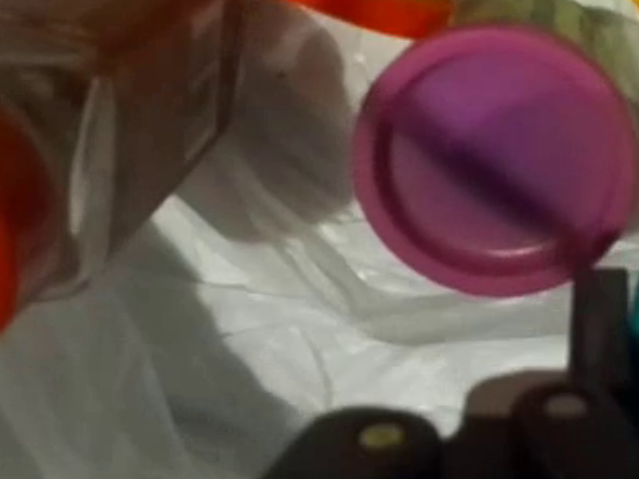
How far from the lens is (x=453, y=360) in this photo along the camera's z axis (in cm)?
28.0

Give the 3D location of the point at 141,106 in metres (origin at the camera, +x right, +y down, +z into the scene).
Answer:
(-0.028, -0.022, 0.202)

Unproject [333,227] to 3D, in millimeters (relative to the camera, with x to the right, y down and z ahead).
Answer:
(4, -3, 273)

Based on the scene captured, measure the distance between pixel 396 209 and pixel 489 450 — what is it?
95 millimetres

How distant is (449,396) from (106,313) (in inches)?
3.13

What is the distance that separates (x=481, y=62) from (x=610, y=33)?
0.167 ft

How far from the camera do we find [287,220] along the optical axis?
0.28 m

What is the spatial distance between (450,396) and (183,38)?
0.366 feet

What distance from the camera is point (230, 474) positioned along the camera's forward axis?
0.31 meters

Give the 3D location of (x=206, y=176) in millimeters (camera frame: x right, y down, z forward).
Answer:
(-24, -14, 276)

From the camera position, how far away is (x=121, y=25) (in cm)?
20.6

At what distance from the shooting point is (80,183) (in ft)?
0.61

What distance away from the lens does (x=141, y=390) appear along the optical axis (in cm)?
29.2

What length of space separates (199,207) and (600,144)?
10.9 cm

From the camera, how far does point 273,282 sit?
0.28 meters

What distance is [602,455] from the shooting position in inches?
4.48

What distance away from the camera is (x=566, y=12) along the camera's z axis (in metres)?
0.23
